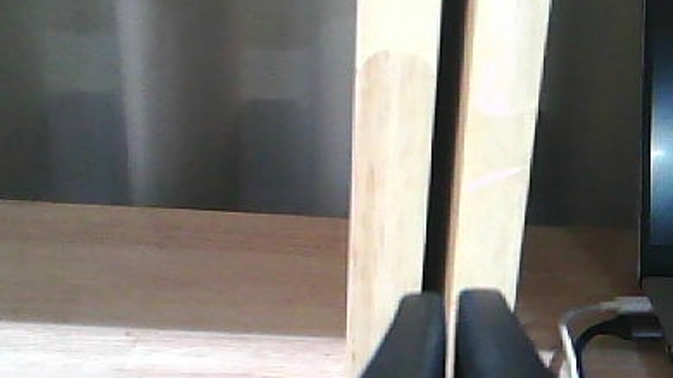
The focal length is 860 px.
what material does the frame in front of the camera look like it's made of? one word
wood

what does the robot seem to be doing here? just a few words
reaching for a wooden edge

You're looking through the wrist camera. How would you move to aim straight at the wooden post seen at (461, 38) in centimeters?
0.3 cm to the right; 2.0 cm up

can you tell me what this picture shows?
a dark two-fingered gripper is up close to two pale upright wooden pieces with a dark gap between them, with some cables and a dark screen-like object off to the right.

Robot, how far forward along the gripper's axis is the wooden post seen at (461, 38) from your fingertips in centimeters?
About 8.6 cm

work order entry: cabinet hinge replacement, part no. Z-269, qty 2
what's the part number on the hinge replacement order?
the part number is Z-269.

